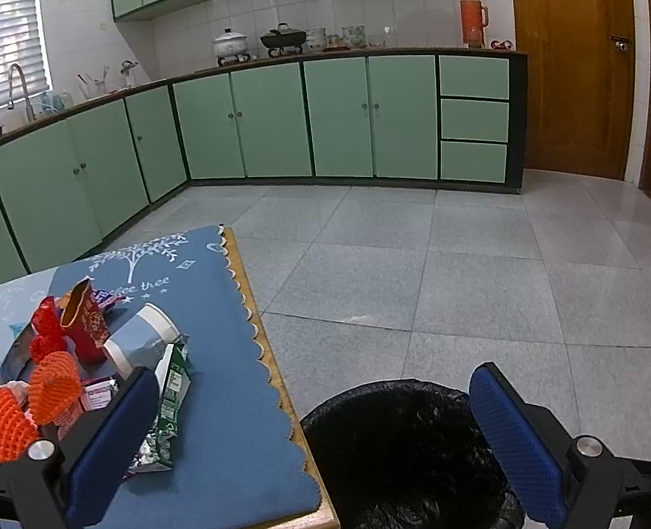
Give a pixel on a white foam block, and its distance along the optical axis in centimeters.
I can't spot any white foam block.
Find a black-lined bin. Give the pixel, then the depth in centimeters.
(409, 482), 62.0 centimetres
